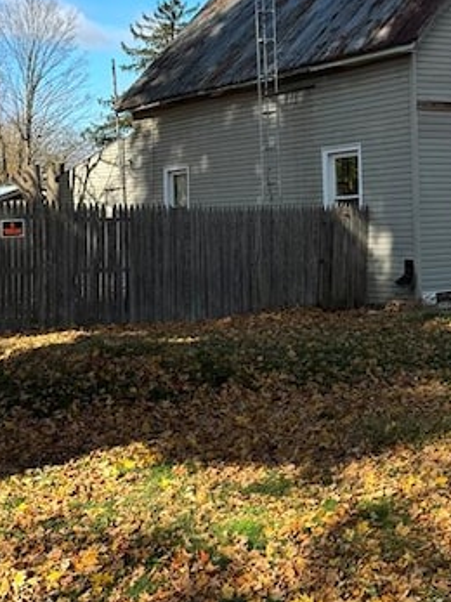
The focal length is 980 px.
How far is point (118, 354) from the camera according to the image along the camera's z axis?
9769mm

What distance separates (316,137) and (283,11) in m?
3.14

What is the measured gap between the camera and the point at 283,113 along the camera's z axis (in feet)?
57.3

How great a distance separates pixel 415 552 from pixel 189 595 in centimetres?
118

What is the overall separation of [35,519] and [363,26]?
11776 mm

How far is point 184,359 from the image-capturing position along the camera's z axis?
962 centimetres

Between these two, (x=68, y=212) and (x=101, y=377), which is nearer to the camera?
(x=101, y=377)

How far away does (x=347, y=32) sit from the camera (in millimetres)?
15777

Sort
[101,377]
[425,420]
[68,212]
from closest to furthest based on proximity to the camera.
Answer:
[425,420]
[101,377]
[68,212]

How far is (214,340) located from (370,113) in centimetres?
659

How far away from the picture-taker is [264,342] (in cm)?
1065

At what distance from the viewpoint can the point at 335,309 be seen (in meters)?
15.5

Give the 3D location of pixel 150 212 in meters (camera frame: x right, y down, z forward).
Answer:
(-1.06, -1.24, 13.70)

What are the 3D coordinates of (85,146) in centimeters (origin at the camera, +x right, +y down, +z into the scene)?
(-701, -776, 4893)

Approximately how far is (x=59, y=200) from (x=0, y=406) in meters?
5.29

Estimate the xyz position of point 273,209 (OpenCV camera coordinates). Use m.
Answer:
(0.72, -1.39, 14.75)

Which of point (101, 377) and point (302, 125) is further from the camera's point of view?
point (302, 125)

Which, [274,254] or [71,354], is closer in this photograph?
[71,354]

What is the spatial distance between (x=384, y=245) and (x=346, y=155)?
5.84 feet

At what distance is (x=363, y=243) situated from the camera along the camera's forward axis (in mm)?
15882

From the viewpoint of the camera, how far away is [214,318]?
46.5 feet

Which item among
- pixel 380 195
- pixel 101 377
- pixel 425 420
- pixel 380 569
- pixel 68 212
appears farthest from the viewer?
pixel 380 195

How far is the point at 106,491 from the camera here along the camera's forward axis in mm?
6203
